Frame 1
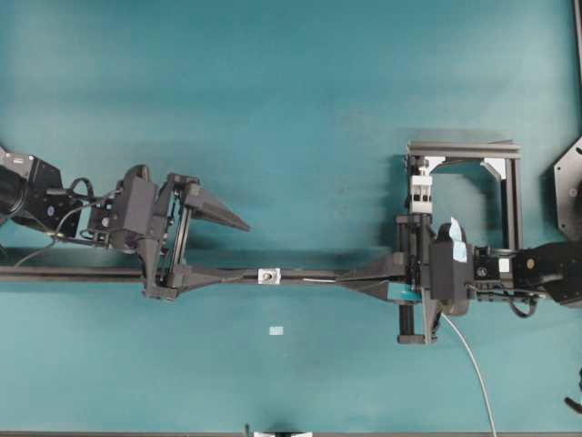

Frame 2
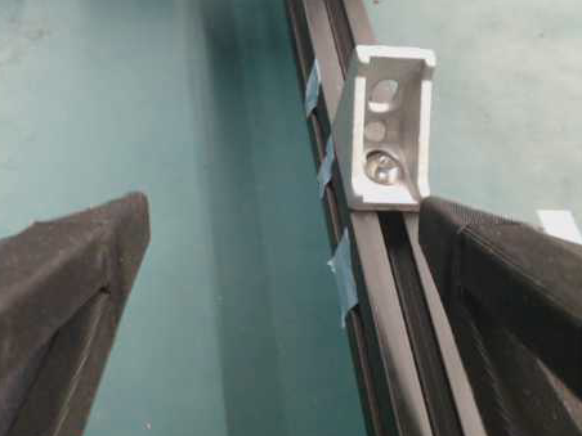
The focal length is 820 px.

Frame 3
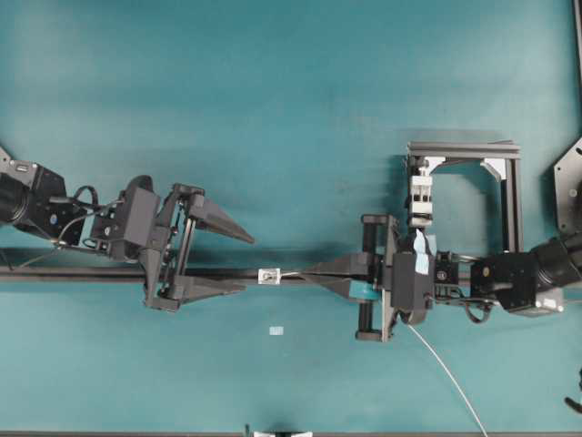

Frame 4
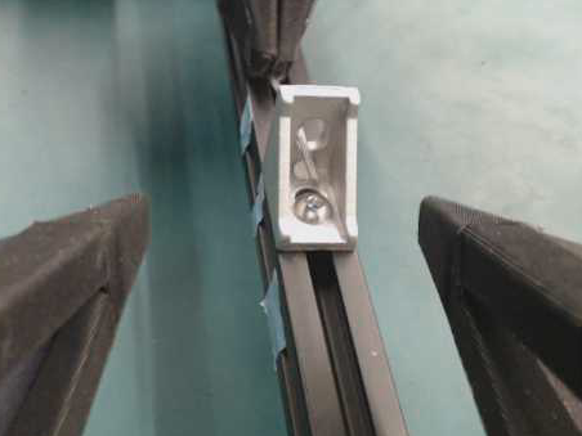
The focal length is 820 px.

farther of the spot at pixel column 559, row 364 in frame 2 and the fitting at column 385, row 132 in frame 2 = fitting at column 385, row 132 in frame 2
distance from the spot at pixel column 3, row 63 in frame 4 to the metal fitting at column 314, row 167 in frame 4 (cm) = 13.1
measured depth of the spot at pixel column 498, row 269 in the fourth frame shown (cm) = 12.9
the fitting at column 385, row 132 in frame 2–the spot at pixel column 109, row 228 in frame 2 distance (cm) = 8.4
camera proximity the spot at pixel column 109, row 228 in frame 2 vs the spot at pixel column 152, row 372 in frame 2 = spot at pixel column 109, row 228 in frame 2
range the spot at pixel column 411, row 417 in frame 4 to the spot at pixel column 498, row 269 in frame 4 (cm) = 9.0
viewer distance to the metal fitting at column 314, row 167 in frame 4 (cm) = 20.2
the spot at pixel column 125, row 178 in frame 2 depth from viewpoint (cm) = 23.4
